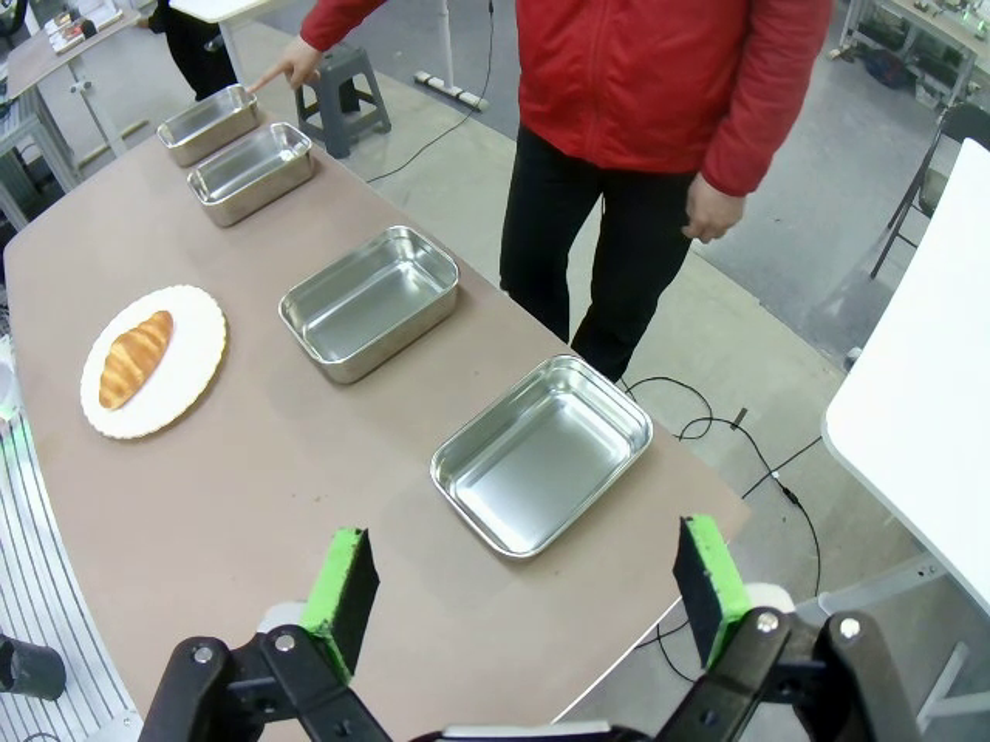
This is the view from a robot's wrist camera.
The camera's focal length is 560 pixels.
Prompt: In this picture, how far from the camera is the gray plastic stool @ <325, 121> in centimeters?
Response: The camera is 214.4 centimetres from the gray plastic stool @ <325, 121>.

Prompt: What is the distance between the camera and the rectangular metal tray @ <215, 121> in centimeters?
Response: Depth: 81.5 centimetres.

